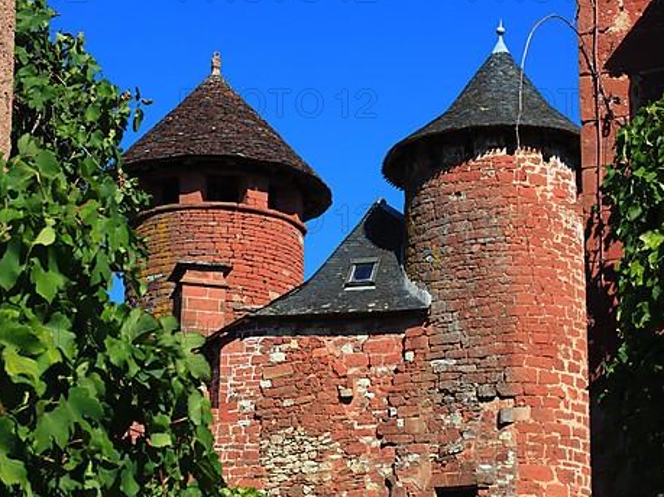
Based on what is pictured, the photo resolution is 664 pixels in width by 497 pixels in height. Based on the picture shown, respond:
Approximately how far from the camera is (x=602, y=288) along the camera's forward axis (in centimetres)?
906

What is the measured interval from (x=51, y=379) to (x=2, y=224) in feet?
2.02

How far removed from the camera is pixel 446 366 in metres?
25.6

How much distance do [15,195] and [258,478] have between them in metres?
20.7

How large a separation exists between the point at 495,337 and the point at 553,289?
134 cm

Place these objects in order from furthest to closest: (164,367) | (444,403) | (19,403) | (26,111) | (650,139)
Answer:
(444,403)
(26,111)
(650,139)
(164,367)
(19,403)

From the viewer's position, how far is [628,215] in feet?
27.1

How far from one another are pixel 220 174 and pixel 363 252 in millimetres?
4524

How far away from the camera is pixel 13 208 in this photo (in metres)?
5.87

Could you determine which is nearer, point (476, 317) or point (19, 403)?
point (19, 403)

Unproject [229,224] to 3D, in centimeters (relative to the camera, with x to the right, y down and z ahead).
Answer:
(-186, -43, 3107)

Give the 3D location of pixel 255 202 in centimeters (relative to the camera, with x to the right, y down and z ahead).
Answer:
(-140, -83, 3129)

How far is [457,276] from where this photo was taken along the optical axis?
2587 centimetres

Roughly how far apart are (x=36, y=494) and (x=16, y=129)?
239 inches

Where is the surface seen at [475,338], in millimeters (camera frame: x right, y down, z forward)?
(2126, 1342, 25428)

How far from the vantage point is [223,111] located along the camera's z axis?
1271 inches

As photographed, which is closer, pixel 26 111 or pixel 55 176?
pixel 55 176

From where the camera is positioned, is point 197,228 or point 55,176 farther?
point 197,228

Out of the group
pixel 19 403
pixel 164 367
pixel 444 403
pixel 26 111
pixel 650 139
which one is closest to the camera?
pixel 19 403

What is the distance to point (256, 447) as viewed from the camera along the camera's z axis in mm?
26725

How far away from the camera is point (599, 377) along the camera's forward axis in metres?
8.80

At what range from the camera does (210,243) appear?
102ft

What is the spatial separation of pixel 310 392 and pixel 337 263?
2.45 metres
